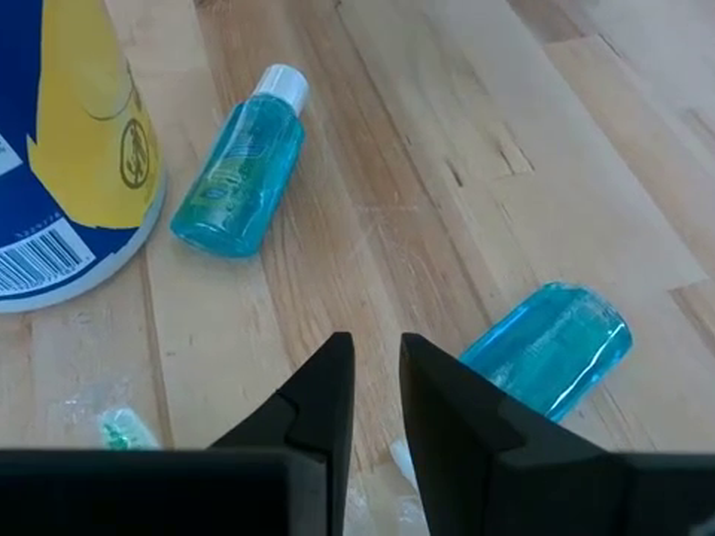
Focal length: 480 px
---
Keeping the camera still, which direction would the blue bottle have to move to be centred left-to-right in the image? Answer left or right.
right
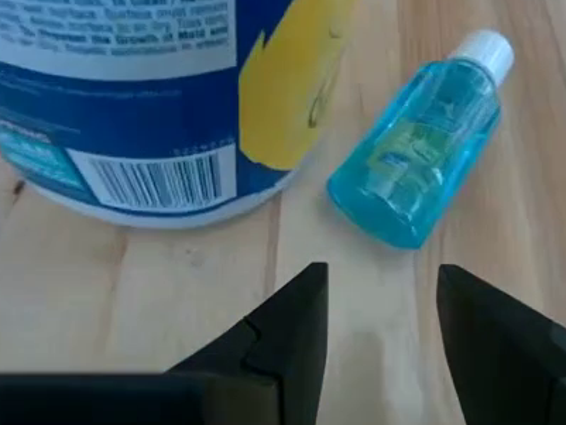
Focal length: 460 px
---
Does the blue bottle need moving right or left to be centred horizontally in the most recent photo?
left
